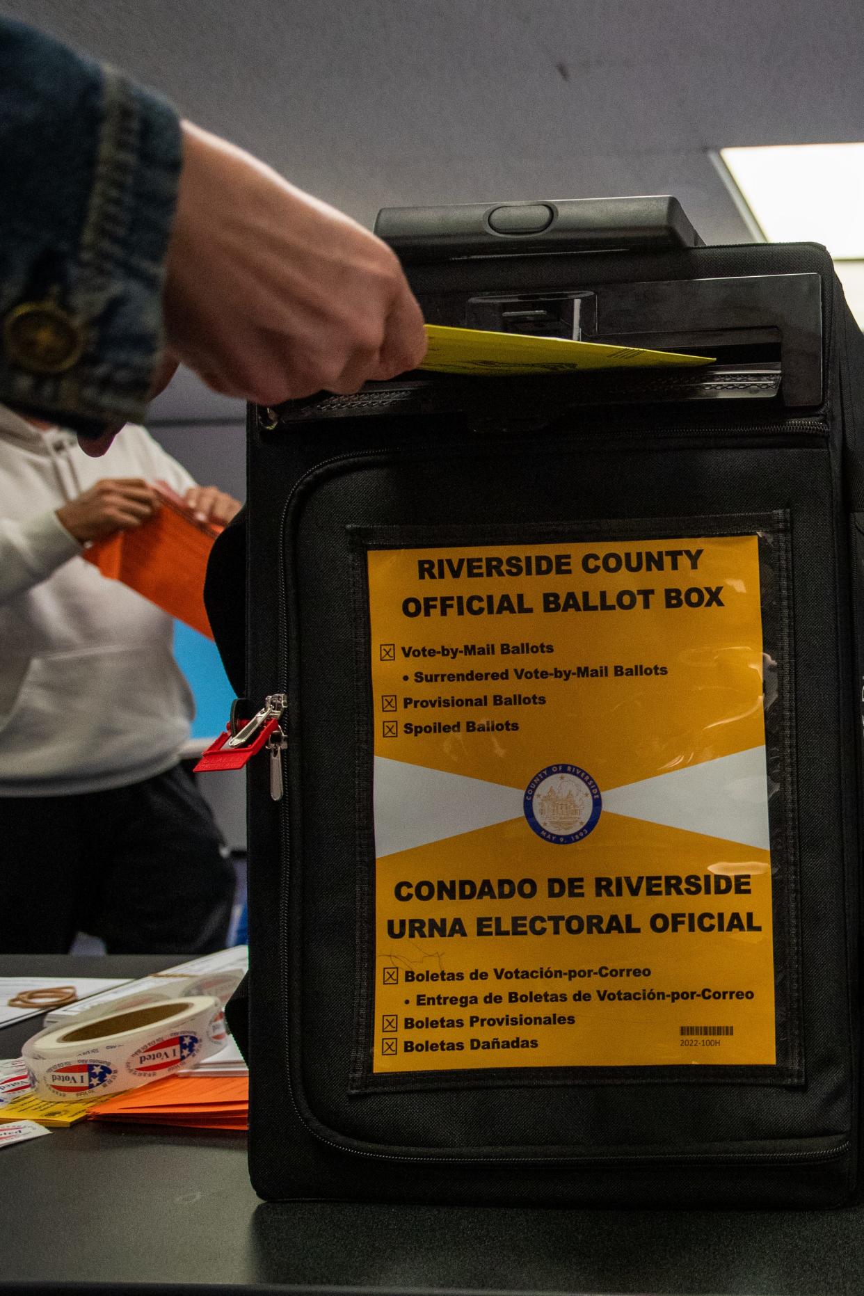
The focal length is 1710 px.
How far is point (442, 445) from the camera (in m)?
0.90
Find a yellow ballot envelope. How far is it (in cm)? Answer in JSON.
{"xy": [536, 353], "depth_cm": 81.3}
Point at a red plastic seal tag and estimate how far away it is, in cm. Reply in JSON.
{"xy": [234, 752], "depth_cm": 86.9}
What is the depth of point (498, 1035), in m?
0.88
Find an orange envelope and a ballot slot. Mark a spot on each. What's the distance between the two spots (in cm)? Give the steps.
Orange envelope: at (183, 1103), depth ≈ 102.2 cm
Ballot slot: at (625, 316), depth ≈ 88.6 cm
Offset across the image ≈ 50.9 cm
Depth offset = 102.2 - 88.6 = 13.6 cm
Total distance = sqrt(offset across the image^2 + depth offset^2) = sqrt(50.9^2 + 13.6^2) = 52.7 cm
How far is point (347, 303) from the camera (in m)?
0.72
